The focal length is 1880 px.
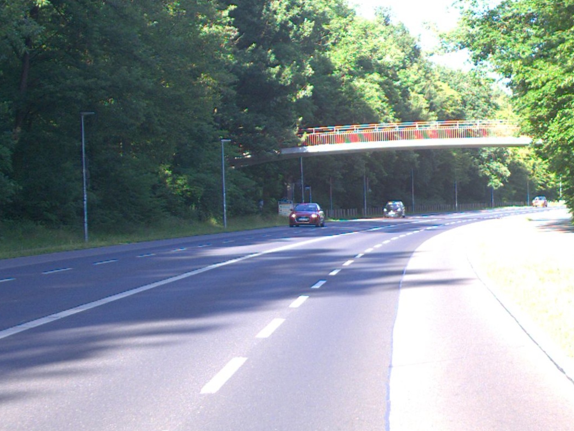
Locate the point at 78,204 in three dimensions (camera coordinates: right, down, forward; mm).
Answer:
(-8734, -446, 79554)

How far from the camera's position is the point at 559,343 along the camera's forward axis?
19.9 metres

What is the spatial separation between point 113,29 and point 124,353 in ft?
192

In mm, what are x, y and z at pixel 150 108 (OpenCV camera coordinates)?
(-5606, -4358, 77777)

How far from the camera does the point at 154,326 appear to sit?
22127 millimetres

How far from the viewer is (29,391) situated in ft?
49.5

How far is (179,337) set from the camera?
20427 mm

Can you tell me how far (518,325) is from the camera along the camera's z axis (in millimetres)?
22646

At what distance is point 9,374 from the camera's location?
1647 cm

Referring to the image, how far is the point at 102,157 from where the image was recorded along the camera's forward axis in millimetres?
78411

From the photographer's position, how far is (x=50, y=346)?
19.6m

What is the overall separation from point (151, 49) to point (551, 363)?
206ft

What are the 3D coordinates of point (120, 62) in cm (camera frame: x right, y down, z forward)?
(-672, -614, 7637)

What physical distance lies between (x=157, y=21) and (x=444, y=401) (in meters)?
65.4

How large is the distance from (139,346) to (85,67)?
192ft

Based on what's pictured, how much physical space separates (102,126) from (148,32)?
4411 mm

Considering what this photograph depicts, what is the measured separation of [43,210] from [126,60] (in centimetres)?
717

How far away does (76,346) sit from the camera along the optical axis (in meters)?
19.3
